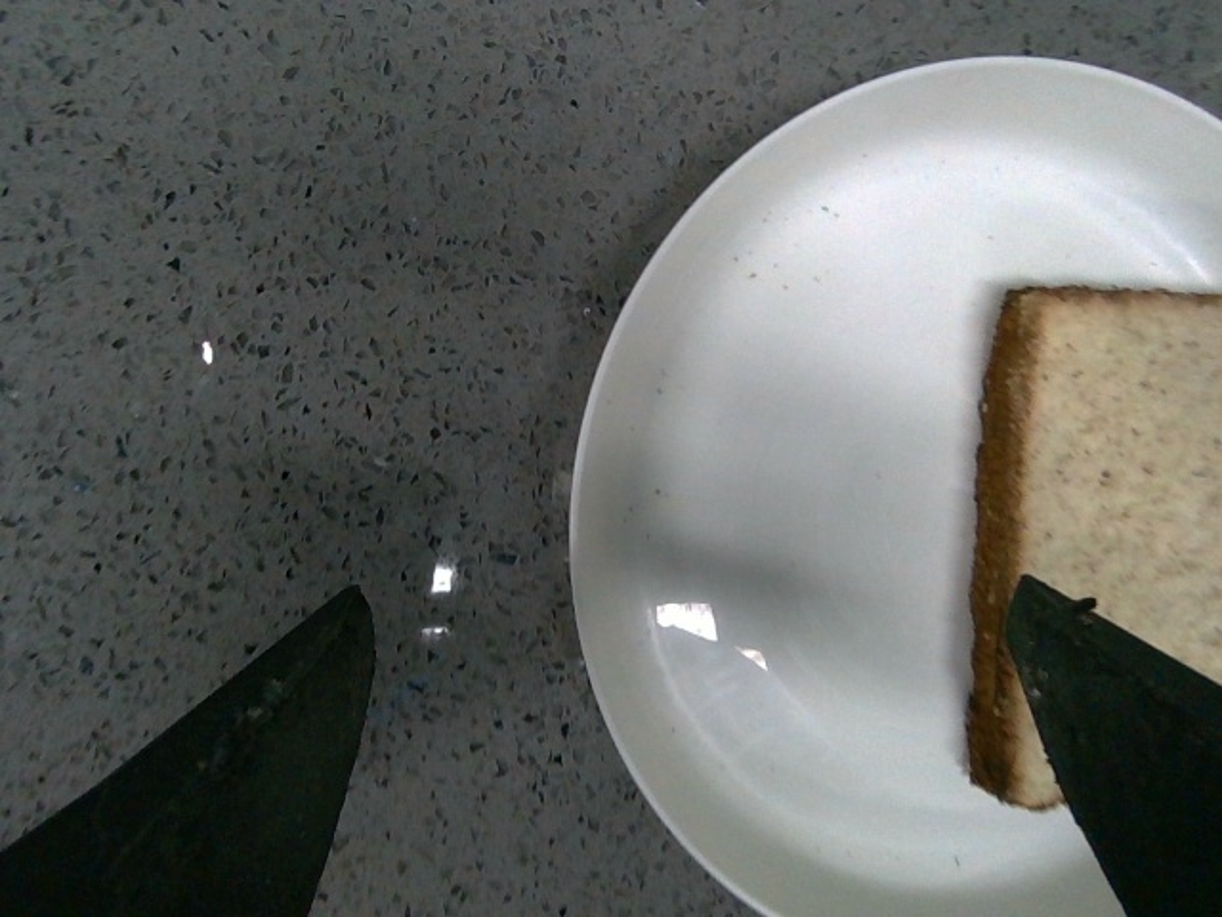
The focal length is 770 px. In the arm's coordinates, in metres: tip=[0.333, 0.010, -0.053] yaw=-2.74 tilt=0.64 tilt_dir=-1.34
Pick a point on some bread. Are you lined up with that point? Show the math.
Bread: at (1108, 518)
Going straight down, the gripper lands at: (626, 590)
Gap right in the picture ≈ 0.099 m
Gap up in the picture ≈ 0.016 m
Picture right, in the arm's axes = (cos(yaw), sin(yaw)) = (cos(-2.74), sin(-2.74)) = (-0.920, -0.391)
Picture up, in the arm's axes = (-sin(yaw), cos(yaw)) = (0.391, -0.920)
Move = gap right × picture right + gap up × picture up = 0.099 × (-0.920, -0.391) + 0.016 × (0.391, -0.920) = (-0.085, -0.053) m
Goal = tip + move = (0.333, 0.010) + (-0.085, -0.053) = (0.248, -0.043) m
Length of the move = √((-0.085)² + (-0.053)²) = 0.100 m
Lined up (within 0.02 m)? 0.100 ≥ 0.02, so no
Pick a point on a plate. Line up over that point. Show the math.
Plate: at (802, 383)
Going straight down, the gripper lands at: (626, 590)
Gap right in the picture ≈ 0.037 m
Gap up in the picture ≈ 0.044 m
Picture right, in the arm's axes = (cos(yaw), sin(yaw)) = (cos(-2.74), sin(-2.74)) = (-0.920, -0.391)
Picture up, in the arm's axes = (-sin(yaw), cos(yaw)) = (0.391, -0.920)
Move = gap right × picture right + gap up × picture up = 0.037 × (-0.920, -0.391) + 0.044 × (0.391, -0.920) = (-0.017, -0.055) m
Goal = tip + move = (0.333, 0.010) + (-0.017, -0.055) = (0.316, -0.045) m
Length of the move = √((-0.017)² + (-0.055)²) = 0.058 m
Lined up before moving (within 0.02 m)? 0.058 ≥ 0.02, so no
